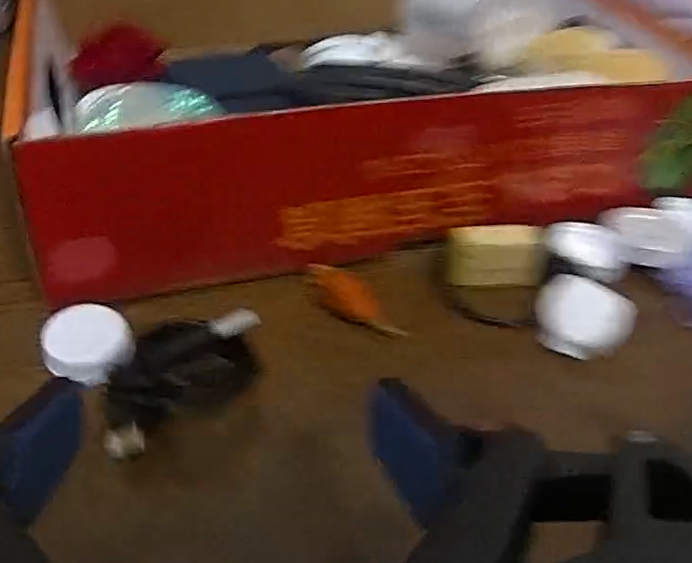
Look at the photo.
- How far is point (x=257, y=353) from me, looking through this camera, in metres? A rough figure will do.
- 0.23 metres.
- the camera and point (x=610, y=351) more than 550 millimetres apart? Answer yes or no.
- No.
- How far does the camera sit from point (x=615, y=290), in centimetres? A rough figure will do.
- 27 centimetres.
